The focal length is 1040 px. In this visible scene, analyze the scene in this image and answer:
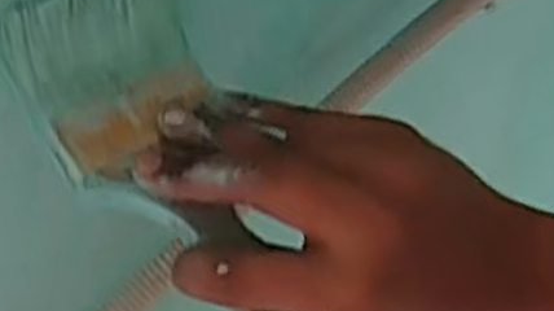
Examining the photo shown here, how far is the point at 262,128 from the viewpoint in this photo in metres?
0.38

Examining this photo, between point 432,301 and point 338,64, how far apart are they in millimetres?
184

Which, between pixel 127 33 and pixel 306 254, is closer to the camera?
pixel 306 254

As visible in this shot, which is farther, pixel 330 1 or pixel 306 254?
pixel 330 1

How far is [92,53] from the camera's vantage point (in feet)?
1.30

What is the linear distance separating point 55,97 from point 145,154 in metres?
0.04

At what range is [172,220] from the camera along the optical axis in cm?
38.0

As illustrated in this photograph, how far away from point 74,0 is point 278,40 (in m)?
0.12

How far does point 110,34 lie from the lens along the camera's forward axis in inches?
15.76

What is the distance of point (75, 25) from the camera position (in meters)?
0.39

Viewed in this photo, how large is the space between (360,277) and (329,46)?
18.6 centimetres

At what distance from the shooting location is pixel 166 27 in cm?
41.4

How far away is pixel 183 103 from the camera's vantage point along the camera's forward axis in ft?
1.31

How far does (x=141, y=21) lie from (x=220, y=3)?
4.9 cm

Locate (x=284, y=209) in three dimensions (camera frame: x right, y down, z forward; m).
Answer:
(0.002, 0.018, 0.354)

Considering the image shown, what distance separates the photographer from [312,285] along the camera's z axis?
352 millimetres

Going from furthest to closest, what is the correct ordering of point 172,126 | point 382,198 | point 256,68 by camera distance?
point 256,68, point 172,126, point 382,198

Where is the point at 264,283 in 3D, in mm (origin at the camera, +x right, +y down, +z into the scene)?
(-4, 43, 353)

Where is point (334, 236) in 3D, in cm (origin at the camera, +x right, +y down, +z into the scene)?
(1.9, 2.7, 35.0)

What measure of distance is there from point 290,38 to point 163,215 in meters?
0.14

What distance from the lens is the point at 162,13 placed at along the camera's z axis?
16.25 inches

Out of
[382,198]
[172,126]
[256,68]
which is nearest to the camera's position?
[382,198]
